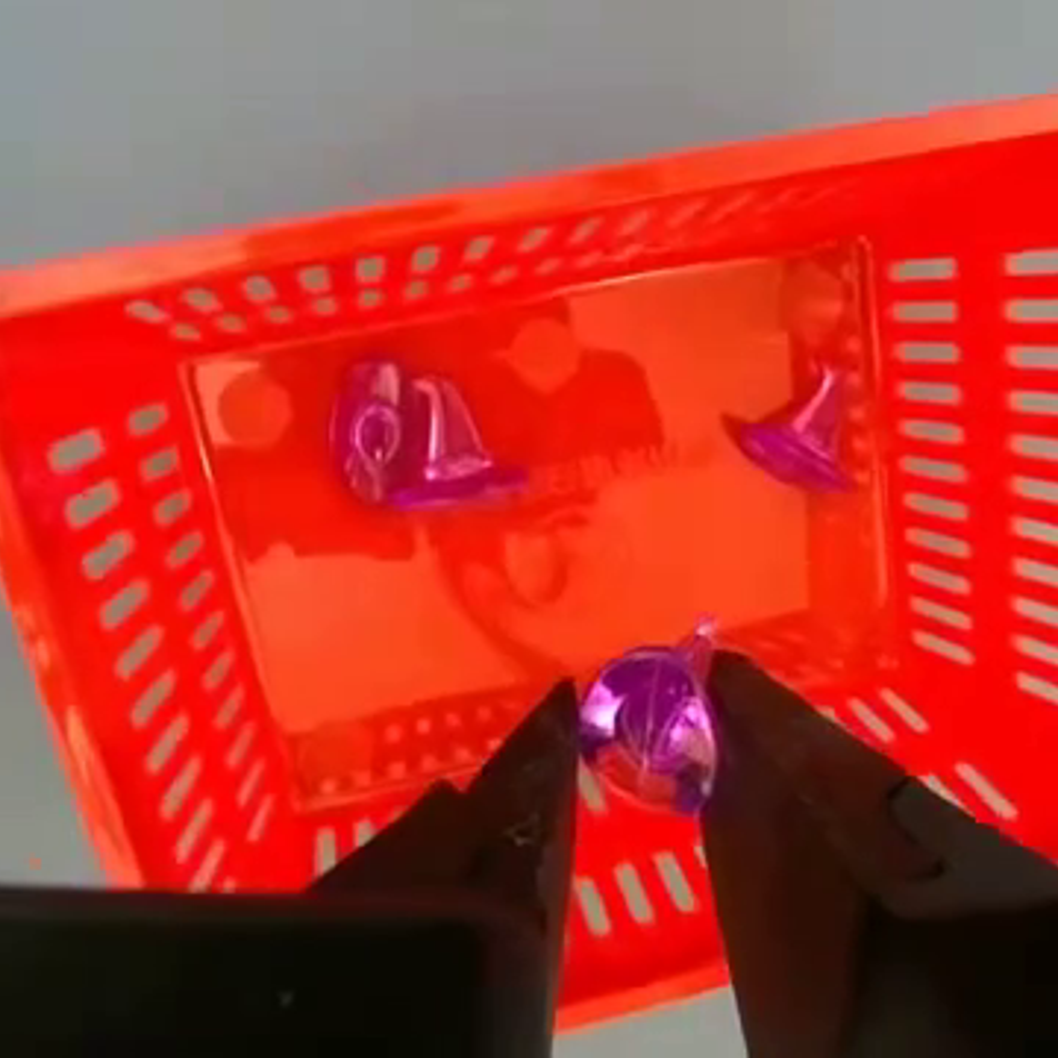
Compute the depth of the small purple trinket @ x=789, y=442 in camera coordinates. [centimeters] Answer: 17.2 centimeters
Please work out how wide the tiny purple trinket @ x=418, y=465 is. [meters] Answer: 0.028 meters
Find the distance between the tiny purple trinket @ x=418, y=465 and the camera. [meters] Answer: 0.161 meters
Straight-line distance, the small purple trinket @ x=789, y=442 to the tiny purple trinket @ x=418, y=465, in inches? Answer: 2.6 inches
